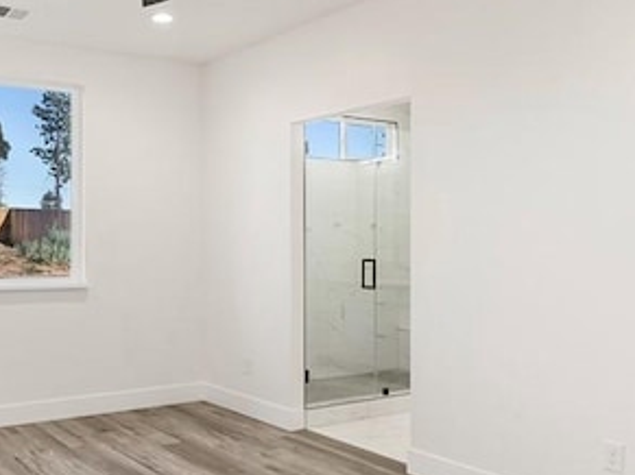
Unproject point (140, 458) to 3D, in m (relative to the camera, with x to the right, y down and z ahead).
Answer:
(-1.07, 1.34, 4.30)

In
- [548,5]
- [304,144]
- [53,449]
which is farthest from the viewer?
[304,144]

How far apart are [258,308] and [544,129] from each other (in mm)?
2515

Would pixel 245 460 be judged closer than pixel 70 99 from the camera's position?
Yes

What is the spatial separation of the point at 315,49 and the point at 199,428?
274 centimetres

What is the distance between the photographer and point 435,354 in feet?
13.8

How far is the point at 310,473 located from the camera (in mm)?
4227

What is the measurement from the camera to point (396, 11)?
14.5 ft

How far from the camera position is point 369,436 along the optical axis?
5.12m

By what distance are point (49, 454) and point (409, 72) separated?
315 cm

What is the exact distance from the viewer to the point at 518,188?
385cm

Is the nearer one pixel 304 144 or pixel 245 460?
pixel 245 460

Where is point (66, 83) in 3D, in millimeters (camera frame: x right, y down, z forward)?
(-1892, -1167, 5213)

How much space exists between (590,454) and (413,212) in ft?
5.00

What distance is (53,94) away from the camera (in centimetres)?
529

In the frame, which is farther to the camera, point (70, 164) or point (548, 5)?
point (70, 164)

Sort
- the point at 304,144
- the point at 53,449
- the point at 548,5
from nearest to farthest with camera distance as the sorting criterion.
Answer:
the point at 548,5
the point at 53,449
the point at 304,144

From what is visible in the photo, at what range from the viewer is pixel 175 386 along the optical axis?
5.80 metres

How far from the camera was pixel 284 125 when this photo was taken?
5215 mm

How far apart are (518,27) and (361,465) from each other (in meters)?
2.57

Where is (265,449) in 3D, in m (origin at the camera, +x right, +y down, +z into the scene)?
(-0.35, 1.35, 4.65)

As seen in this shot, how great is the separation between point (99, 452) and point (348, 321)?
7.52 ft

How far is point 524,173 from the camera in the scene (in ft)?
12.5
